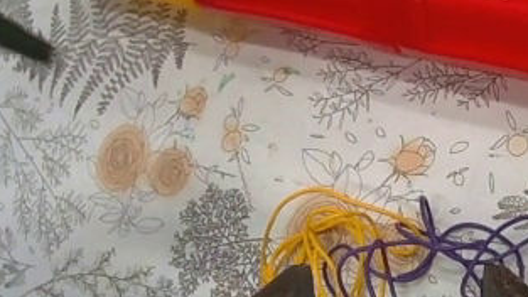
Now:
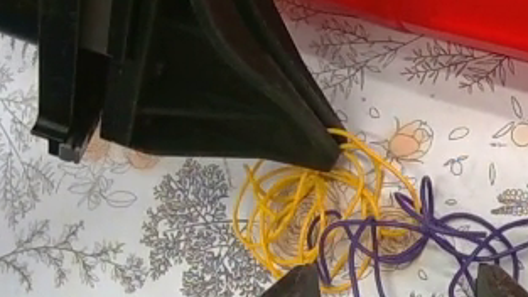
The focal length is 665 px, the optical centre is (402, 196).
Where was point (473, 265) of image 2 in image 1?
[478, 267]
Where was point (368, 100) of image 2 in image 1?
[374, 121]
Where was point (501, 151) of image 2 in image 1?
[499, 161]
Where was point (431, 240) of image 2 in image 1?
[438, 253]
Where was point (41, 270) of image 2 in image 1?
[77, 296]
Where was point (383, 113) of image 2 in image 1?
[389, 133]
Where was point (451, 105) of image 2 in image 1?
[451, 121]
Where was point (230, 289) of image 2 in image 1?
out of view
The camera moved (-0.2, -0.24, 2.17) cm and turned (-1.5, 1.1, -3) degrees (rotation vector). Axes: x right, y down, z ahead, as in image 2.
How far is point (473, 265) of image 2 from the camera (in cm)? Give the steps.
Match in image 1: (478, 267)
Lens distortion: small
Without the rotation = (478, 267) rotated by (1.5, -1.1, 3) degrees = (462, 253)
Disparity in y = 253 - 265 = -12 px
Pixels from centre = 253 - 196 = 57 px
Depth = (focal length * move down - pixels from centre * move ahead) / disparity = (665 * (-0.24) - 57 * 2.17) / (-12) = (-159.6 - 123.69) / (-12) = -283.29 / (-12) = 23.6 cm
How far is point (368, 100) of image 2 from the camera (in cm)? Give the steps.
Match in image 1: (374, 121)
Lens distortion: small
Without the rotation = (374, 121) rotated by (1.5, -1.1, 3) degrees = (366, 102)
Disparity in x = 366 - 368 = -2 px, too small to triangulate
Depth ~ 28.1 cm
